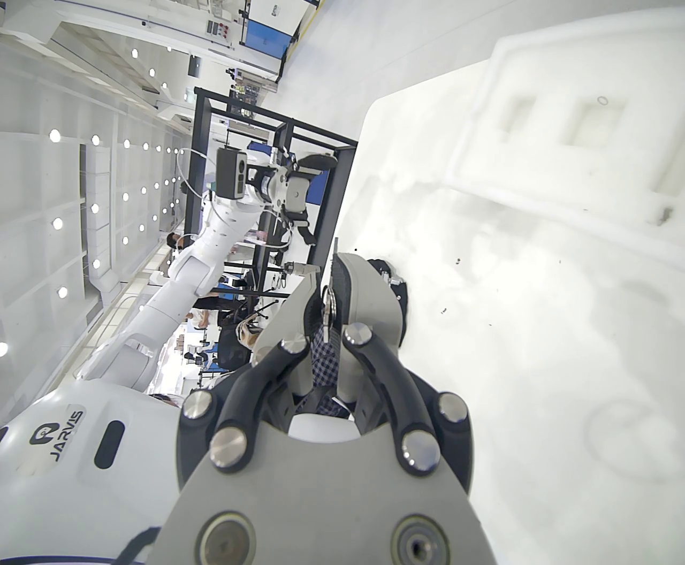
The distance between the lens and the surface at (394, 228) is 21.6 inches.
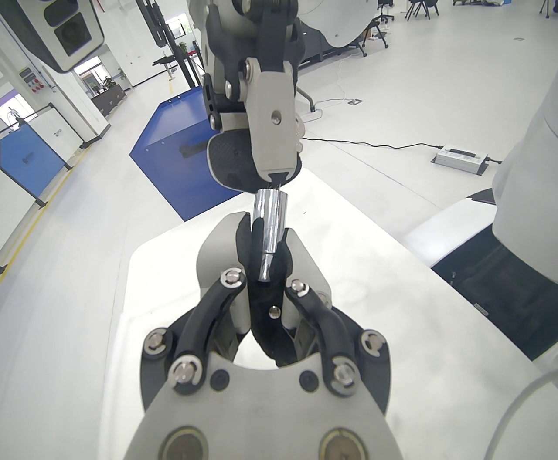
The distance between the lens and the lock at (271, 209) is 4.4 inches.
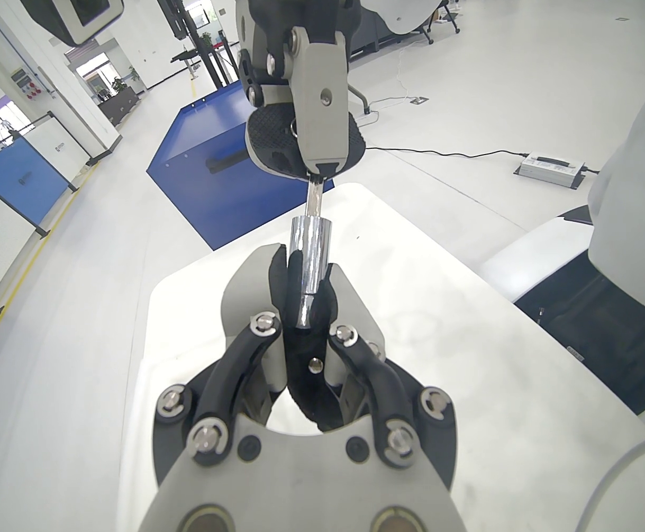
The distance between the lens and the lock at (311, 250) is 4.4 inches.
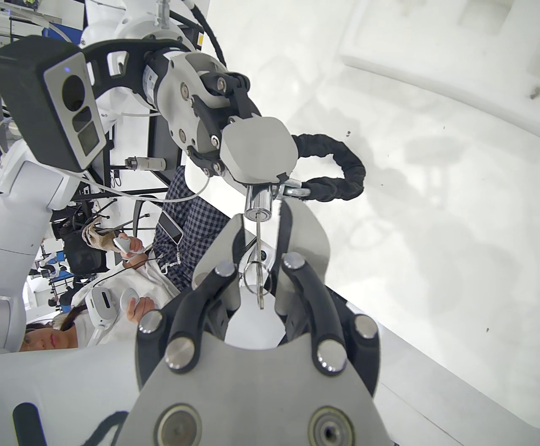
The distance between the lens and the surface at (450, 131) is 10.5 inches.
